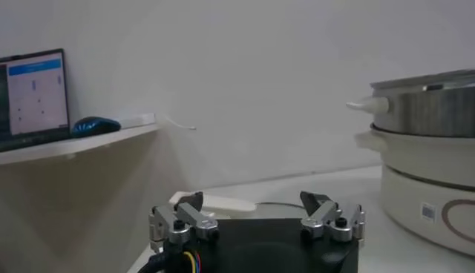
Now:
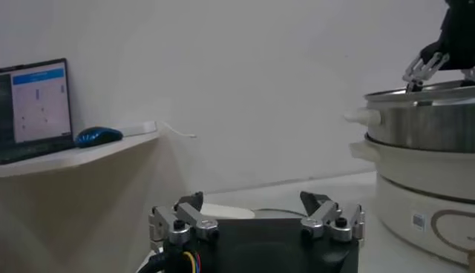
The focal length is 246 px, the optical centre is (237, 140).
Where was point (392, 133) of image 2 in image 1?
[400, 120]
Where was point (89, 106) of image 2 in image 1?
[87, 98]
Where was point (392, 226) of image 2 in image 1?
[398, 218]
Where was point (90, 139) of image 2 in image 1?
[86, 128]
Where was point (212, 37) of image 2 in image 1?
[213, 27]
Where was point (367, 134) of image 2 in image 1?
[373, 124]
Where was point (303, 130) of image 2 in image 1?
[306, 123]
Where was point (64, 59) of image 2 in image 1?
[62, 50]
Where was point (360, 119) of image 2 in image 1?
[366, 106]
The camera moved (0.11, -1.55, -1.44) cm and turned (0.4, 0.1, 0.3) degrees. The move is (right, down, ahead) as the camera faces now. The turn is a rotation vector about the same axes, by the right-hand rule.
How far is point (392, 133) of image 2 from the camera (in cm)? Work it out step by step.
Same point in image 1: (400, 120)
Lens distortion: small
With the camera's turn undone = (400, 120) rotated by (-0.4, -0.1, -0.3) degrees = (399, 121)
Disparity in y = 121 − 133 = -12 px
Pixels from centre = 121 − 140 = -19 px
Depth = (focal length × move down − pixels from centre × move ahead) ÷ disparity = (246 × (-1.55) − (-19) × (-1.44)) ÷ (-12) = (-381.3 − 27.36) ÷ (-12) = -408.66 ÷ (-12) = 34.1 cm
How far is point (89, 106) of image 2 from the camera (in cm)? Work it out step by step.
Same point in image 1: (87, 98)
Lens distortion: small
With the camera's turn undone = (87, 98) rotated by (-0.4, -0.1, -0.3) degrees = (86, 101)
Disparity in y = 101 − 106 = -5 px, too small to triangulate
Depth by eye ≈ 70.9 cm
